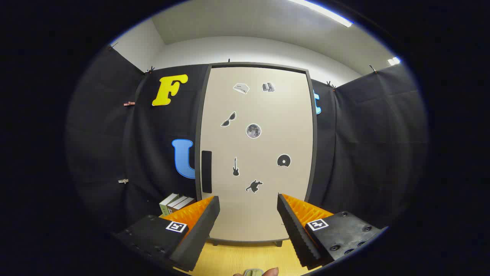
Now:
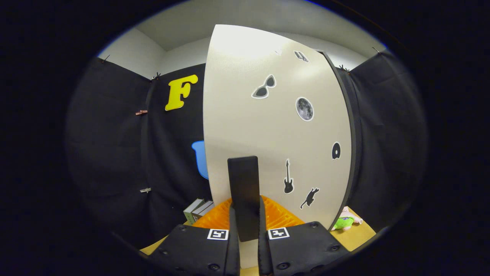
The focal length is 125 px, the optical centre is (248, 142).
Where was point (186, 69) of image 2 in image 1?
[179, 68]
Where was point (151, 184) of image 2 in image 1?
[129, 176]
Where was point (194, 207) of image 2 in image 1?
[169, 201]
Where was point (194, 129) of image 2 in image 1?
[176, 127]
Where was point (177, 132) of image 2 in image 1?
[159, 128]
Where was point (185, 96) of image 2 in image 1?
[173, 94]
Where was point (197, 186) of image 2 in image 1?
[172, 182]
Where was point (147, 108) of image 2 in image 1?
[135, 100]
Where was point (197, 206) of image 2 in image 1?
[172, 199]
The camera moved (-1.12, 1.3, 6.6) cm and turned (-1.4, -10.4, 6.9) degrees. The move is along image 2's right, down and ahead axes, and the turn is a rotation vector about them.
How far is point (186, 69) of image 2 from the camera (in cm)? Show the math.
Match in image 1: (179, 68)
Lens distortion: too large to triangulate
Depth ≈ 79.6 cm
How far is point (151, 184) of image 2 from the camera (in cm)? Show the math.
Match in image 1: (129, 176)
Lens distortion: too large to triangulate
Depth ≈ 75.8 cm
